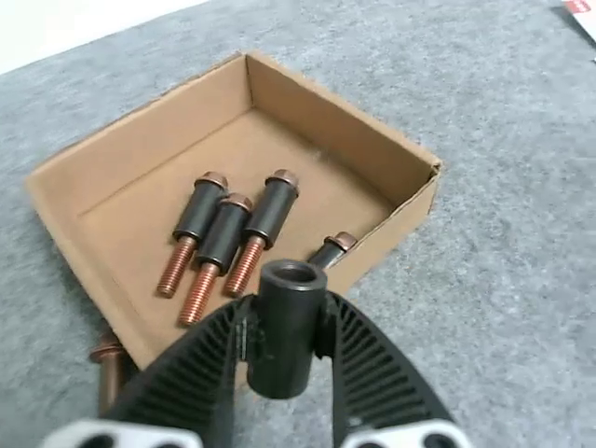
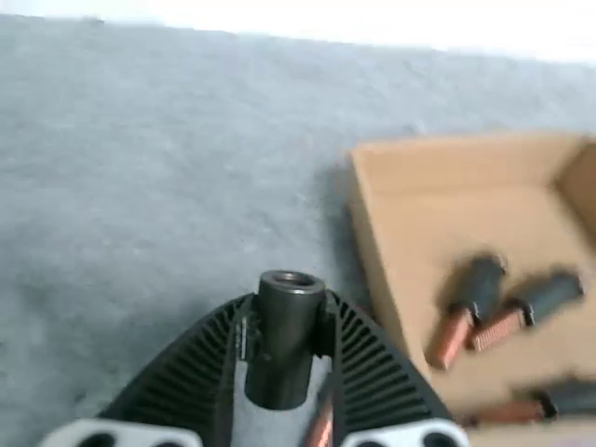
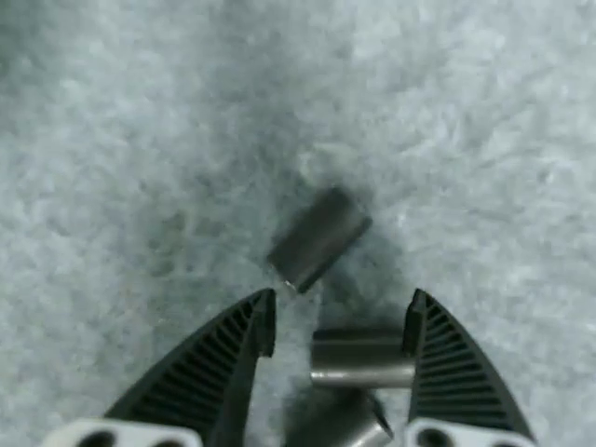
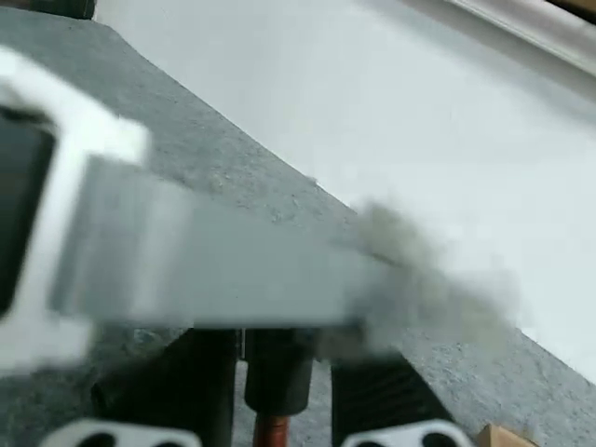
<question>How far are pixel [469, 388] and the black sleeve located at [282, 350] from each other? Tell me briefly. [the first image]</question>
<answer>roughly 9.2 centimetres</answer>
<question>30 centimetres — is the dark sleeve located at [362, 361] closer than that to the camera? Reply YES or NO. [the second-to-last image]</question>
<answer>YES</answer>
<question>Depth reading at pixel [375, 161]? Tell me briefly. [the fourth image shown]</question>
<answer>47.0 centimetres from the camera.</answer>
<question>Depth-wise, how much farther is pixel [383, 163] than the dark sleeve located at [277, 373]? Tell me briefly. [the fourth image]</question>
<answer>My estimate is 35.0 centimetres.</answer>
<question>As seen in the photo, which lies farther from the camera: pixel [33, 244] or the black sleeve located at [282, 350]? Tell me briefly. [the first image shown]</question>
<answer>I think pixel [33, 244].</answer>
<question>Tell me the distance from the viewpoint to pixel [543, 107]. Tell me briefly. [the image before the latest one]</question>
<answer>Approximately 13.8 centimetres.</answer>
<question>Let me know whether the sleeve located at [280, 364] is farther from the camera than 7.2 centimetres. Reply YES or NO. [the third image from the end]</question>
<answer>YES</answer>
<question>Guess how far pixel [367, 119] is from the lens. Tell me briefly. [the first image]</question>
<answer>Depth: 21.5 centimetres.</answer>
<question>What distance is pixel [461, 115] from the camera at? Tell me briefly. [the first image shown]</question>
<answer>The depth is 26.7 centimetres.</answer>
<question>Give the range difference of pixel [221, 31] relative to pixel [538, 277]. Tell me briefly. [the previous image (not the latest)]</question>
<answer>By about 2.6 centimetres.</answer>
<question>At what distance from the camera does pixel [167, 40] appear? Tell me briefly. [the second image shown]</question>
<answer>The depth is 39.1 centimetres.</answer>
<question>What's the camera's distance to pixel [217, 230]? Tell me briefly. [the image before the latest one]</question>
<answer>It's about 14.5 centimetres away.</answer>
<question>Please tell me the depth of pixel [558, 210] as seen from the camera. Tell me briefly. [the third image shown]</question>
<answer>I'd say 13.3 centimetres.</answer>
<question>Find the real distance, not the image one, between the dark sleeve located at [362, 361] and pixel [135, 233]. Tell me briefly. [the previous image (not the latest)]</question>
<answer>Somewhere around 8.9 centimetres.</answer>
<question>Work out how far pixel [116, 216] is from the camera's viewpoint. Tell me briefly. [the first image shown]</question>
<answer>The camera is 24.2 centimetres from pixel [116, 216].</answer>
